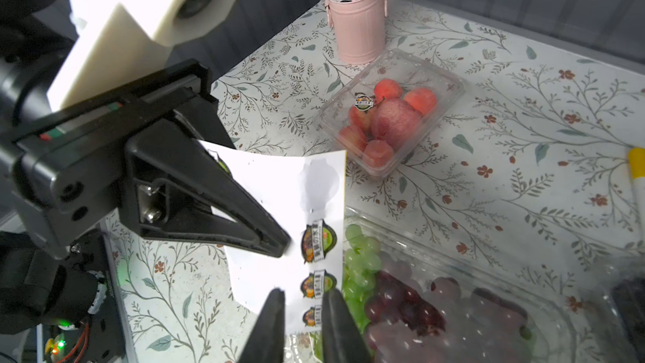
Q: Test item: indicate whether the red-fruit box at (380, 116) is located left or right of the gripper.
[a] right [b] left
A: a
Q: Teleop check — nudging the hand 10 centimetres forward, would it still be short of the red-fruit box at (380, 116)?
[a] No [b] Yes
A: b
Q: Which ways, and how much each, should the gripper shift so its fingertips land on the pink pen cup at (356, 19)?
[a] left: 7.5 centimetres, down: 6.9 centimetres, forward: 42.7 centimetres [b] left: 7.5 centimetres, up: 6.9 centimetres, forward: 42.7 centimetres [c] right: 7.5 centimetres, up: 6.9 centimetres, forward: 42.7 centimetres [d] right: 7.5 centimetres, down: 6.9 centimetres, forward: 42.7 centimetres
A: c
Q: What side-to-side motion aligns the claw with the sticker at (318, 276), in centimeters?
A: right: 0.4 centimetres
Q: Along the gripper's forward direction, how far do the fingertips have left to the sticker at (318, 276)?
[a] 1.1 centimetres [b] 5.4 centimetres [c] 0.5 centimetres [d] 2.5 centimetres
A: d
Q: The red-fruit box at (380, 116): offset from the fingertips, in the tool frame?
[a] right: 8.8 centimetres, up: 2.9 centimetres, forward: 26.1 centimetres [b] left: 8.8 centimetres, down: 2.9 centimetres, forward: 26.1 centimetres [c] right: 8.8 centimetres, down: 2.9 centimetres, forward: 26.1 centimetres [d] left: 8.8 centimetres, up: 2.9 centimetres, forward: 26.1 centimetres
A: c
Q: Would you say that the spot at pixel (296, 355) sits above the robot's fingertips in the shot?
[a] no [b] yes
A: a
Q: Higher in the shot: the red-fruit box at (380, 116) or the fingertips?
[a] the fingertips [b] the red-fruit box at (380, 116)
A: b
